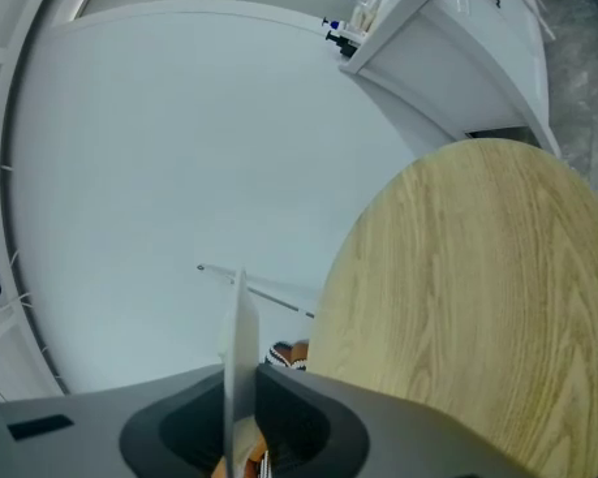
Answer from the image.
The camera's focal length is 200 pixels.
In this image, the depth of pixel (166, 143) is roughly fifty-eight centimetres.
Pixel (373, 250) sits thirty-three centimetres from the camera.
Ranking pixel (330, 236) and pixel (293, 121) by depth, the farther comes out as pixel (330, 236).
The distance from pixel (263, 283) to pixel (349, 188) is forty-nine centimetres.
